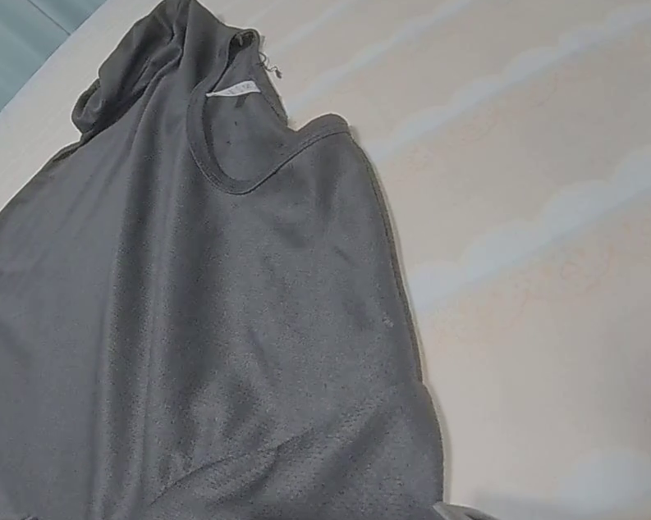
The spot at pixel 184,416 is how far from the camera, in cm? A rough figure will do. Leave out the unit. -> 17
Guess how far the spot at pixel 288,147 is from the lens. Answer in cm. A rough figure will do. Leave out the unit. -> 22
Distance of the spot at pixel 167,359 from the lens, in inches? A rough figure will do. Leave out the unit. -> 7
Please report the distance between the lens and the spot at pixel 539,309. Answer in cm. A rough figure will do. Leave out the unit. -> 13
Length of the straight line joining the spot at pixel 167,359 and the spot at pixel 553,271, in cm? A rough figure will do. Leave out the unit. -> 16
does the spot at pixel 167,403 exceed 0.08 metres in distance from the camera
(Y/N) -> Y
